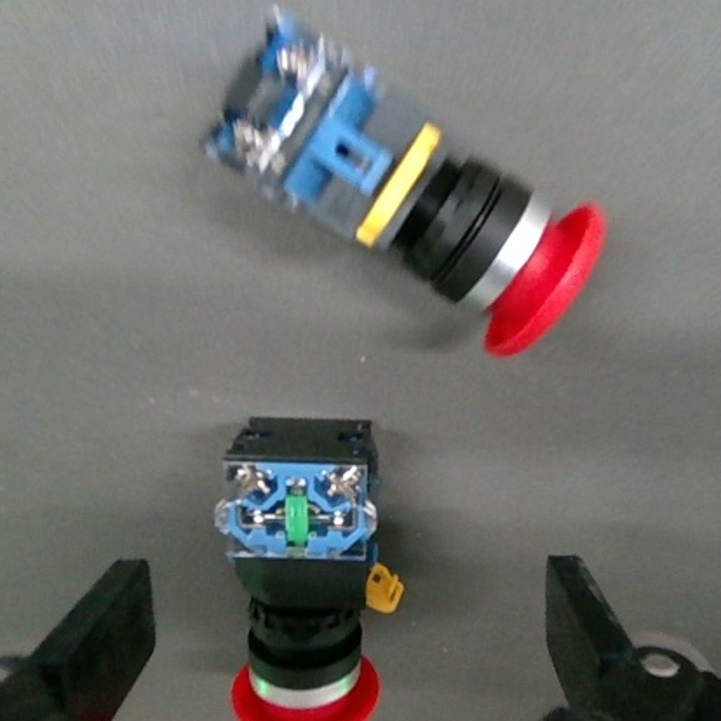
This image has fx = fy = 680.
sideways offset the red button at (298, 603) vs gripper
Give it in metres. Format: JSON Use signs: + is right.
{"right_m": -0.011}
